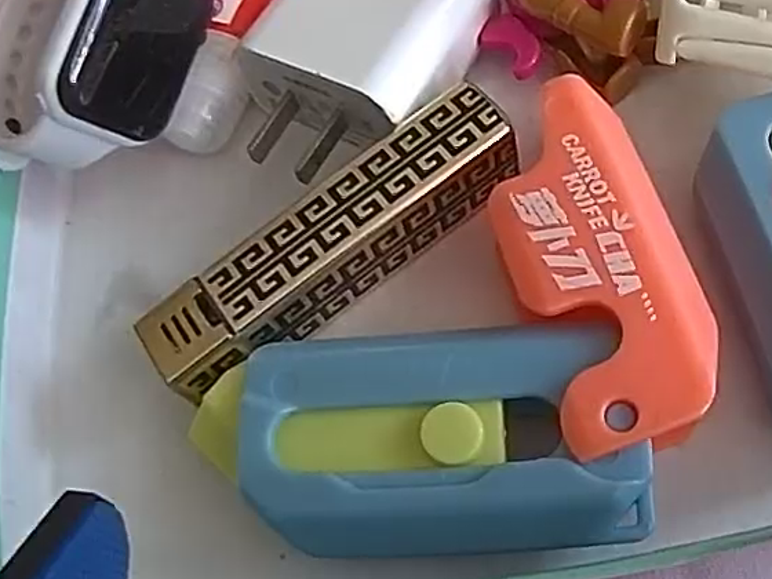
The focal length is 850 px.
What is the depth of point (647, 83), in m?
0.182
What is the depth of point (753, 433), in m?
0.147
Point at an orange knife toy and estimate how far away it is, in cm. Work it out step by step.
Pixel: (603, 273)
Opposite edges: (327, 553), (676, 238)
Size in pixels = sqrt((676 - 327)^2 + (553 - 238)^2) = 470 px
True size ≈ 8.0 cm
Depth = focal length * true size / size in pixels = 850 * 8.0 / 470 = 14.5 cm
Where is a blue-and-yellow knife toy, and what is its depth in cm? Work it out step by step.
Pixel: (444, 452)
Opposite edges: (324, 555), (677, 237)
Size in pixels = sqrt((677 - 324)^2 + (555 - 237)^2) = 475 px
True size ≈ 8.1 cm
Depth = focal length * true size / size in pixels = 850 * 8.1 / 475 = 14.5 cm
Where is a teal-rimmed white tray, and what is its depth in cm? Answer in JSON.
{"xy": [3, 246], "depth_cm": 16.2}
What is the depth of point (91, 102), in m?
0.149
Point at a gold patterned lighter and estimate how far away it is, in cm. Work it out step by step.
Pixel: (334, 246)
Opposite edges: (158, 374), (508, 120)
Size in pixels = sqrt((508 - 158)^2 + (374 - 120)^2) = 432 px
True size ≈ 8.0 cm
Depth = focal length * true size / size in pixels = 850 * 8.0 / 432 = 15.7 cm
